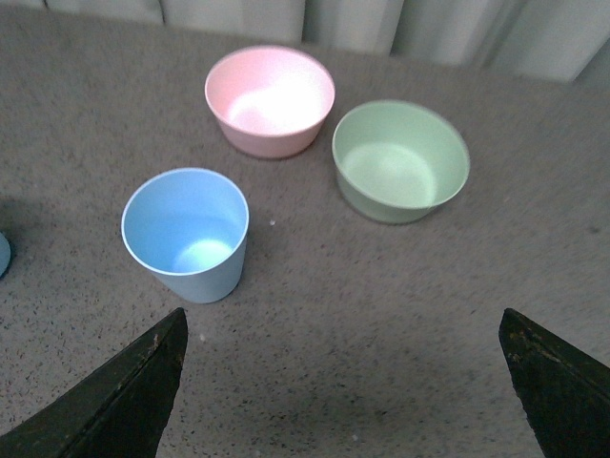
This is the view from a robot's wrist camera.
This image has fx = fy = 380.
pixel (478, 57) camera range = 49.1 cm
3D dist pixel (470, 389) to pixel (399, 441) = 6.5 cm
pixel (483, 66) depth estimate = 51.5 cm
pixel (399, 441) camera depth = 25.3 cm
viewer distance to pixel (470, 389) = 27.3 cm
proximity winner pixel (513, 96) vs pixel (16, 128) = pixel (16, 128)
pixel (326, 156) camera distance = 37.2 cm
